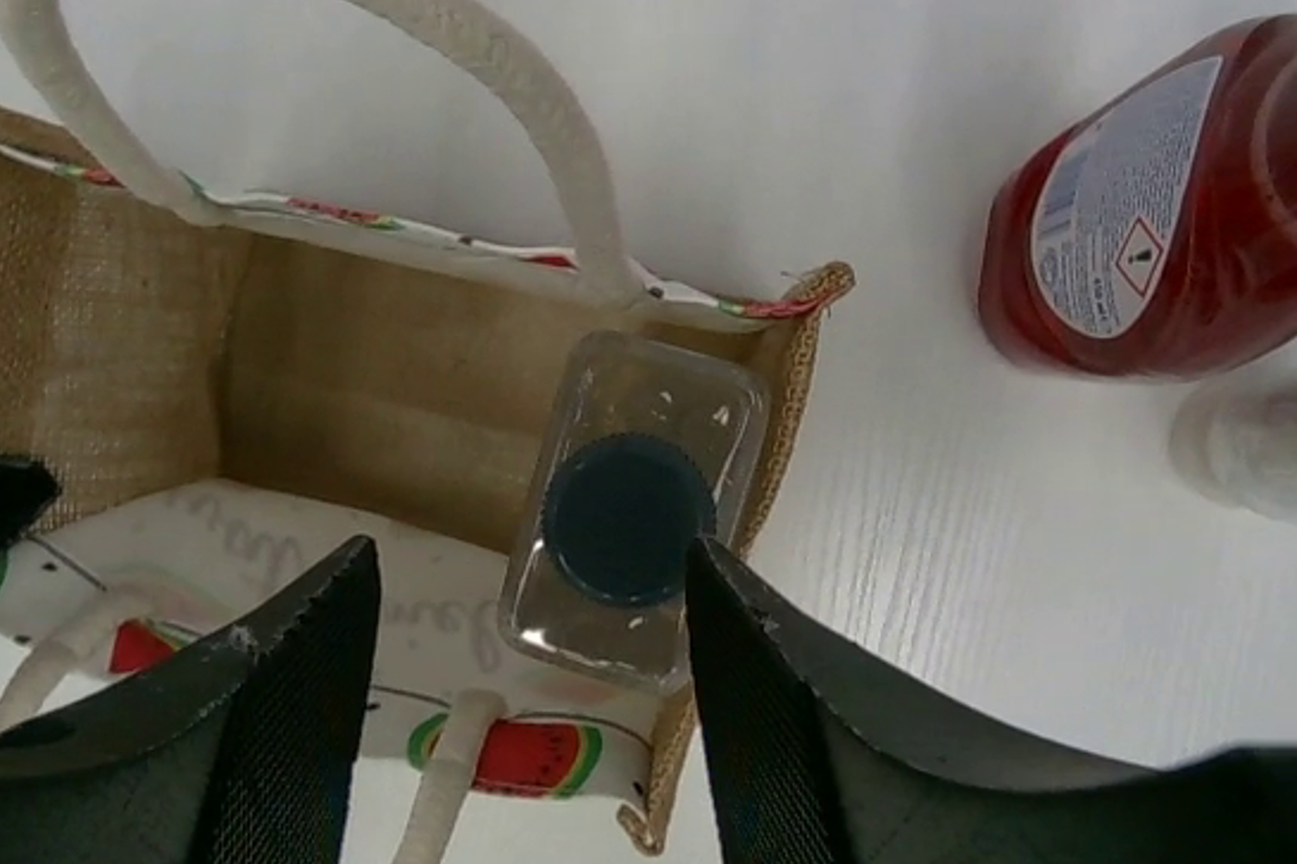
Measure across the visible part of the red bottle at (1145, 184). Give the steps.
True size ≈ 8.2 cm
Edge pixels: (1145, 79), (1145, 374)
Size in pixels = 374 − 79 = 295 px
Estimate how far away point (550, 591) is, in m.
0.20
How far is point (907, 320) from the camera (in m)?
0.35
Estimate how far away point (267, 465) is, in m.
0.37
